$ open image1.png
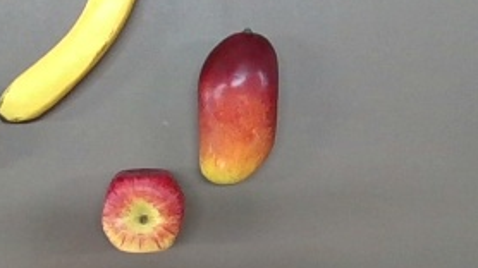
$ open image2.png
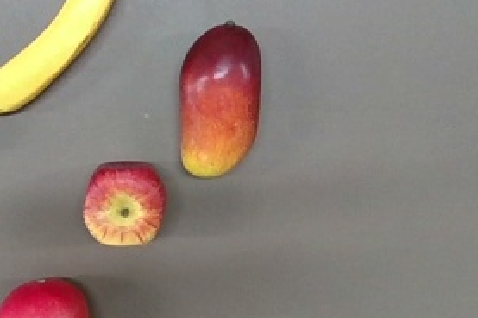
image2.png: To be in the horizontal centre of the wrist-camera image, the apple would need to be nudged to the right.
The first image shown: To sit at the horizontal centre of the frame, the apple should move right.
